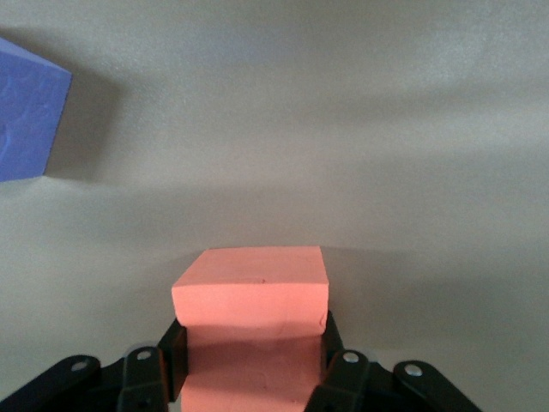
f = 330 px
<question>How far away from the viewer does the spot at (464,86) sit? (in cm) No need to be exact.</question>
<answer>roughly 16 cm</answer>
<question>Does the spot at (6,291) appear deeper in the image than the spot at (423,150)?</question>
<answer>yes</answer>
<question>How far away from the viewer does the spot at (75,52) sit? (in cm) No need to be exact.</question>
<answer>roughly 16 cm</answer>
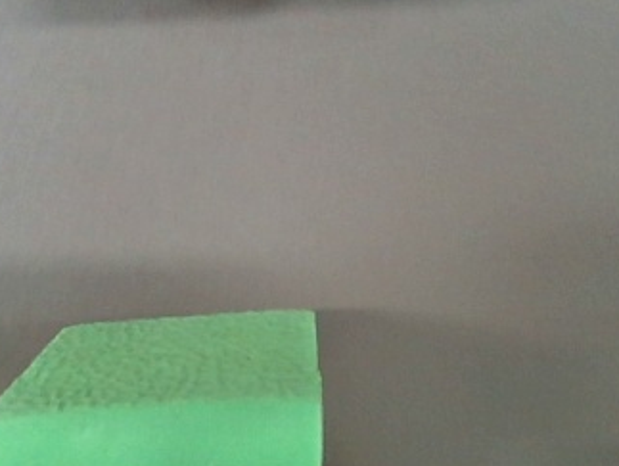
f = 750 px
<question>How far away from the viewer does the spot at (137,286) sit? (in cm) No need to be exact.</question>
<answer>roughly 20 cm</answer>
<question>Does the spot at (123,332) appear deeper in the image than the spot at (552,465)?</question>
<answer>no</answer>
<question>How far away from the viewer does the spot at (531,394) sit? (in cm) No need to be exact.</question>
<answer>roughly 21 cm</answer>
